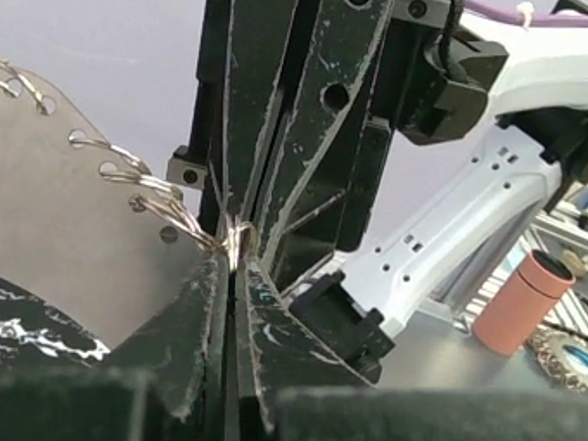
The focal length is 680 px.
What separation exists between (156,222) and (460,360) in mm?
774

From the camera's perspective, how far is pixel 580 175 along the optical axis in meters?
0.546

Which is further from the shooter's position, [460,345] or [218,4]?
[460,345]

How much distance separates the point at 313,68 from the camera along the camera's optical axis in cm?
20.5

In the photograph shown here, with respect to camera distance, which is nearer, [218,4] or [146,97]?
[218,4]

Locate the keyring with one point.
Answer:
[19,199]

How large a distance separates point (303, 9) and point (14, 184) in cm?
11.4

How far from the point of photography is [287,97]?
21.6cm

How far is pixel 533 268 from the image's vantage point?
0.866m

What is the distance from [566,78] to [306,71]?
0.317 m

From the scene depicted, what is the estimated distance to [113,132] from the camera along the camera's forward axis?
0.813 meters

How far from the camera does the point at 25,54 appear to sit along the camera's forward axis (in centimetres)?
75.9

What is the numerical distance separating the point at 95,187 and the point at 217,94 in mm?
87

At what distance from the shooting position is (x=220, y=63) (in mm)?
223

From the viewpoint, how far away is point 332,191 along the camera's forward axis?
237 mm

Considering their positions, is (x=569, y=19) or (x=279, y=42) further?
(x=569, y=19)

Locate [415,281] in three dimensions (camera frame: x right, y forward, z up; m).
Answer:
(0.096, 0.548, -0.047)

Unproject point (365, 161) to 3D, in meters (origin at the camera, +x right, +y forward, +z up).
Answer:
(0.025, 0.239, 0.021)
